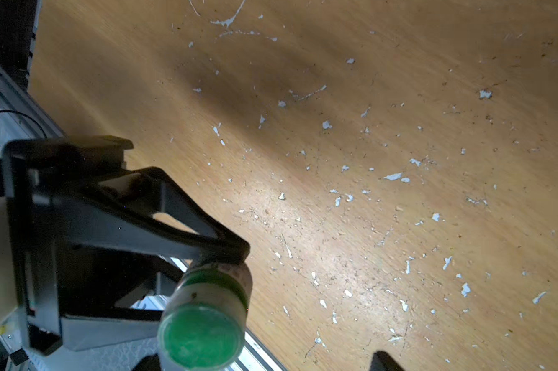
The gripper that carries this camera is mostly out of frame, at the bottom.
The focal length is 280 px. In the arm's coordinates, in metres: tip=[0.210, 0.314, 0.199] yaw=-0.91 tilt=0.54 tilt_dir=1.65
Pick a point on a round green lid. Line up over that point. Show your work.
Round green lid: pixel (201, 339)
Where the gripper would land: (352, 232)
Offset right in the picture ≈ -0.023 m
Offset up in the picture ≈ 0.005 m, after correcting for the viewing angle (in raw pixels, the point is below the landing spot)
Picture right, in the arm's axes = (cos(yaw), sin(yaw)) = (cos(-0.91), sin(-0.91)) = (0.614, -0.790)
Picture up, in the arm's axes = (-sin(yaw), cos(yaw)) = (0.790, 0.614)
Move = offset right × picture right + offset up × picture up = -0.023 × (0.614, -0.790) + 0.005 × (0.790, 0.614) = (-0.010, 0.021) m
Target = tip + move = (0.210, 0.314) + (-0.010, 0.021) = (0.200, 0.335) m
Length of the move = √((-0.010)² + 0.021²) = 0.023 m
Lined up before the move (within 0.02 m)? 0.023 ≥ 0.02, so no
